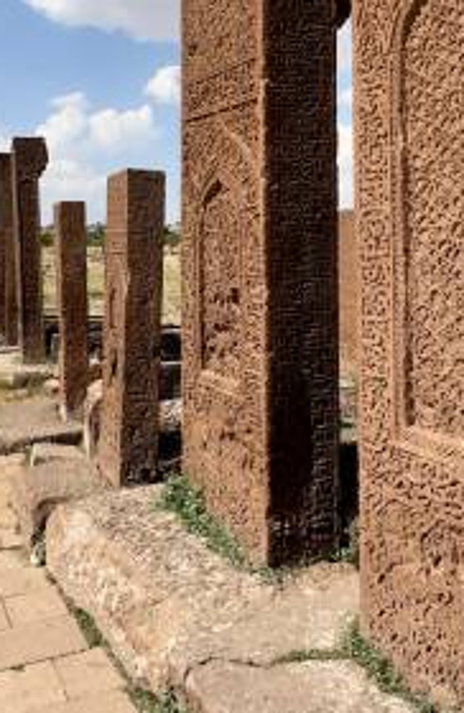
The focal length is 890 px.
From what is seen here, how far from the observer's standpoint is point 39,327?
12633 mm

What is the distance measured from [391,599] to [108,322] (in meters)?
3.69

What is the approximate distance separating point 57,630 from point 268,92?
8.95 feet

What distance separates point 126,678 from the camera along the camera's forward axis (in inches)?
157

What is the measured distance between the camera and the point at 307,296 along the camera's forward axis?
4.09 metres

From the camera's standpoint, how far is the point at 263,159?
390cm

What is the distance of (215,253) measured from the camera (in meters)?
4.66

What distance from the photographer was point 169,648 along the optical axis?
361cm

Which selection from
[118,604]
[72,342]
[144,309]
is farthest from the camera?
[72,342]

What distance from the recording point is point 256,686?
10.3 ft

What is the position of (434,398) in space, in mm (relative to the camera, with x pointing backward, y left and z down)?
(-2873, -652, 129)

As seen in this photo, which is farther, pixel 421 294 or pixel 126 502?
pixel 126 502

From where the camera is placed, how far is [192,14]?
4.66 metres

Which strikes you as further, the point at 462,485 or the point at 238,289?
the point at 238,289

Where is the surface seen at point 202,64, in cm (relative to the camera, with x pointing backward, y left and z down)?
(-455, 16, -155)

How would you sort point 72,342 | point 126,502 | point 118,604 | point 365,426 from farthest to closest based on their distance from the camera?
point 72,342 > point 126,502 > point 118,604 > point 365,426

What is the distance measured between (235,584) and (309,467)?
606 mm

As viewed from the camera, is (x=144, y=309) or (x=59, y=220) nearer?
(x=144, y=309)

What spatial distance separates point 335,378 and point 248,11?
178cm

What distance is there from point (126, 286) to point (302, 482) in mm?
2278

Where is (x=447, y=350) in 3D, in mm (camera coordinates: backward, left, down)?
(-2792, -679, -24)

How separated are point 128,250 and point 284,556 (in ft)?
8.43

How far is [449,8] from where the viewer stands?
2594mm
